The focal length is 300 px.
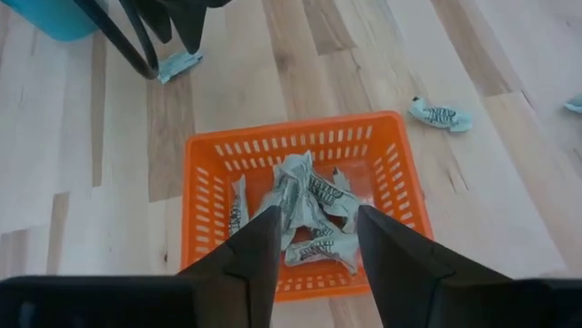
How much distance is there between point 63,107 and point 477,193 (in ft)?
1.303

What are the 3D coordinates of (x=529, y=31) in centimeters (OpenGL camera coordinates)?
(23.5, 13.3, -28.8)

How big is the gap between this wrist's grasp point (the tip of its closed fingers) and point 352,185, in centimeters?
14.1

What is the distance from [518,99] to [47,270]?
1.418 ft

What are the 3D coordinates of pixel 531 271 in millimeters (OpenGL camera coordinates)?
(177, -77, -215)

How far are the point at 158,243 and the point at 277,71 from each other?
0.630 feet

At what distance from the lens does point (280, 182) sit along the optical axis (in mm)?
232

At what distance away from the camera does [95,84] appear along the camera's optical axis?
0.305 meters

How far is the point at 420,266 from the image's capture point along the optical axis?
6.4 cm

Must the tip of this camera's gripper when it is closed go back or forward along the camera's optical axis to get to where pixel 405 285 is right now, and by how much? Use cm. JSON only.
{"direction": "back", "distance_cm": 3.8}

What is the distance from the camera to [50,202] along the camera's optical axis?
262 mm

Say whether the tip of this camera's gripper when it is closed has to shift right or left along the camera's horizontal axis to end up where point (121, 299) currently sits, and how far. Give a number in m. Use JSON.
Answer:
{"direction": "left", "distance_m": 0.031}

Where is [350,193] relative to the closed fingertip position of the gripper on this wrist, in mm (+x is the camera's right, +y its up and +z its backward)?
(34, -2, -111)

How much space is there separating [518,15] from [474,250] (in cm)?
24.5

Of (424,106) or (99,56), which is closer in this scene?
(424,106)

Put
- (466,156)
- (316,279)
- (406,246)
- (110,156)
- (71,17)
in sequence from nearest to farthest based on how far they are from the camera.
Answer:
1. (406,246)
2. (316,279)
3. (466,156)
4. (110,156)
5. (71,17)

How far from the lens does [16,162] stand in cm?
27.9

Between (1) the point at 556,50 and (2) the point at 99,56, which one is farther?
(2) the point at 99,56

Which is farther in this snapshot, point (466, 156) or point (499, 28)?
point (499, 28)

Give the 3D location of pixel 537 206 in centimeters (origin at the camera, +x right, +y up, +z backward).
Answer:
(19.5, -3.2, -23.0)

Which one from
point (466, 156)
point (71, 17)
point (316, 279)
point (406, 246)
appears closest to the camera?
point (406, 246)

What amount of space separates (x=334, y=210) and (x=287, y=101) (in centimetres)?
11.8

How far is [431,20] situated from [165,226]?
32.6 cm

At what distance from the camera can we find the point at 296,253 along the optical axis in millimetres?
215

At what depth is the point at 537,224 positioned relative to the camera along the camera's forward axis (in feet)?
0.739

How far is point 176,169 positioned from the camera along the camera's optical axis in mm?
264

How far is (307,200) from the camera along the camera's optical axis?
0.702ft
